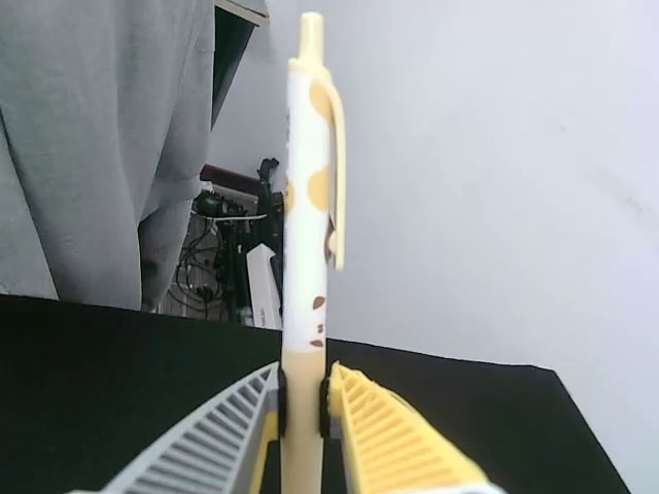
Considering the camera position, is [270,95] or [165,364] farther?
[270,95]

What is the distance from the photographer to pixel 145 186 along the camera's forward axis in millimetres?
467

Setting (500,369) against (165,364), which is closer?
(165,364)

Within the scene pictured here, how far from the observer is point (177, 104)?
0.50 metres

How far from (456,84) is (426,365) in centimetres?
49.6

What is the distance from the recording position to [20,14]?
24.1 cm

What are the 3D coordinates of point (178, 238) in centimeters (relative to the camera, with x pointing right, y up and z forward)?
(-18.8, 0.6, 62.9)

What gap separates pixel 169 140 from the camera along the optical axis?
0.52m

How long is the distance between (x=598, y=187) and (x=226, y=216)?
0.69 m

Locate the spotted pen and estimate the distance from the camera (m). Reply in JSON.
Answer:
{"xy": [312, 207], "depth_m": 0.113}

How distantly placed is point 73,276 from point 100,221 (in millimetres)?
55

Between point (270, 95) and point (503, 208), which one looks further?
point (270, 95)

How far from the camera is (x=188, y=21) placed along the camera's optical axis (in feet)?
1.31

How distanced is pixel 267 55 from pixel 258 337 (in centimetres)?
88.5

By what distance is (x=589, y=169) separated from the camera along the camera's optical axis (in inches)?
23.24

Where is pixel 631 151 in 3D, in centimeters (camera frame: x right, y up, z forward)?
(37.0, 10.7, 55.2)

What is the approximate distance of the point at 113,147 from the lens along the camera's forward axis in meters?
0.34

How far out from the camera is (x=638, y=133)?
54.7 cm
